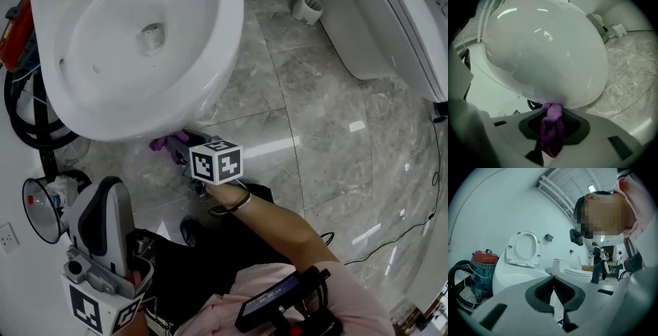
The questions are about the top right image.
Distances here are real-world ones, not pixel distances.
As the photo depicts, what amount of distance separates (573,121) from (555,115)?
3.7cm

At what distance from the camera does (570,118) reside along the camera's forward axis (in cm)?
7.1

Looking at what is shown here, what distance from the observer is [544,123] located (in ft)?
0.24

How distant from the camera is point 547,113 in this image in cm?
9.3

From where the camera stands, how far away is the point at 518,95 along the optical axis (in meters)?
0.58

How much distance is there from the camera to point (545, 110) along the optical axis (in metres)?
0.09

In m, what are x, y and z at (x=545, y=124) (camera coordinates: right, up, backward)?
(-0.018, -0.074, -0.074)

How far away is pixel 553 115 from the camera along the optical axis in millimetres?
86

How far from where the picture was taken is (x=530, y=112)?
7.7 cm

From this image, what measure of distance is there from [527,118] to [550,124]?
47 millimetres

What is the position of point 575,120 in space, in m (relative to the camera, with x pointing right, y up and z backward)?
(0.030, -0.055, -0.060)

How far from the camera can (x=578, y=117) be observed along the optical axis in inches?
2.37

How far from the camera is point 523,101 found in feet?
1.94

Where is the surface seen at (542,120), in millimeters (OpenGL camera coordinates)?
(-23, -69, -78)
